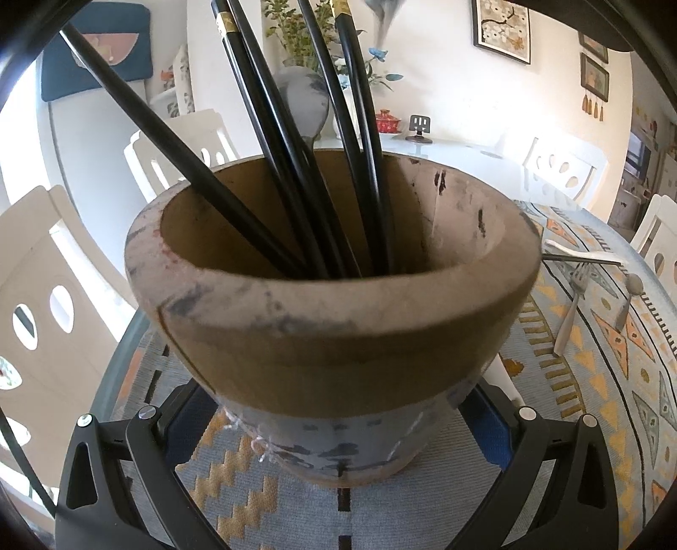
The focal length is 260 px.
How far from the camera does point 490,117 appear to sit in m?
0.705

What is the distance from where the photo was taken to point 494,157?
65.3 centimetres

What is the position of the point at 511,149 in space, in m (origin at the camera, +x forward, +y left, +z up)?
(0.772, -0.718, 0.545)

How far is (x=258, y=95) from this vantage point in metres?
0.062

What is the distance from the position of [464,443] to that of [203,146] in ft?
2.170

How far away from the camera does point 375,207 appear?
0.080 m

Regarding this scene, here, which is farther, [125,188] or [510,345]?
[125,188]

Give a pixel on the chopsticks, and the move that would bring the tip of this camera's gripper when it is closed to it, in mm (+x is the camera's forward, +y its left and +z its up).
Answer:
(271,140), offset (-63, 19, 78)

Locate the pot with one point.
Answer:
[334,313]

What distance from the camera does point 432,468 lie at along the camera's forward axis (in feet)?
0.326

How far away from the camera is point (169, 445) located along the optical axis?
0.055 metres

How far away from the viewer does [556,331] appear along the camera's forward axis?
15.3cm

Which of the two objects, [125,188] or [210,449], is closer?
[210,449]

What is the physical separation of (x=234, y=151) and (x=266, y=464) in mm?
726

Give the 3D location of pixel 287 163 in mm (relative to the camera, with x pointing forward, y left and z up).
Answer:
(71, 14, 36)

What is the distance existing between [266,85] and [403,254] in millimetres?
76

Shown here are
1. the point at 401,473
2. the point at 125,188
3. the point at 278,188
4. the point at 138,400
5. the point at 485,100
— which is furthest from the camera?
the point at 485,100

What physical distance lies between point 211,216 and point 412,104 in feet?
3.089

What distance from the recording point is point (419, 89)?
678 millimetres
